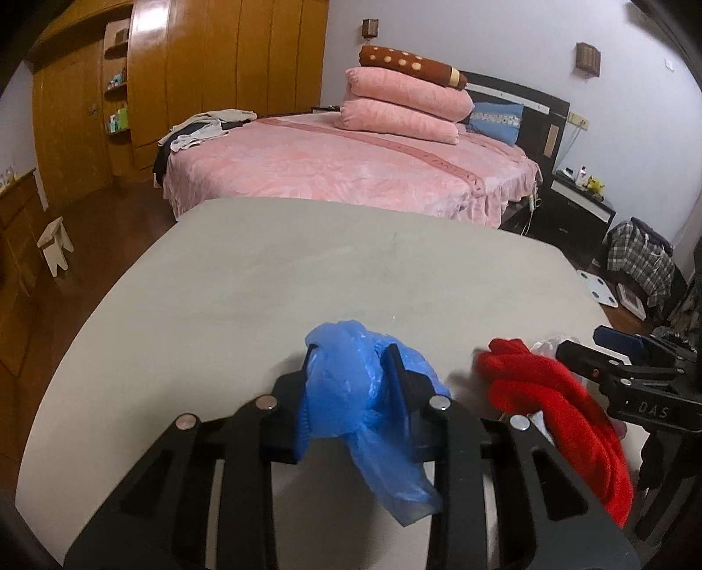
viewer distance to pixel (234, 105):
222 centimeters
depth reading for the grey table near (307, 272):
24 centimeters
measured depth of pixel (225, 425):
7 centimeters
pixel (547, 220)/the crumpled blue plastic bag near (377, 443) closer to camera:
the crumpled blue plastic bag near (377, 443)
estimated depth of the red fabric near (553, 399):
10 centimeters
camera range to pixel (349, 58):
228 centimeters
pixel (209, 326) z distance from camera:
18 centimeters
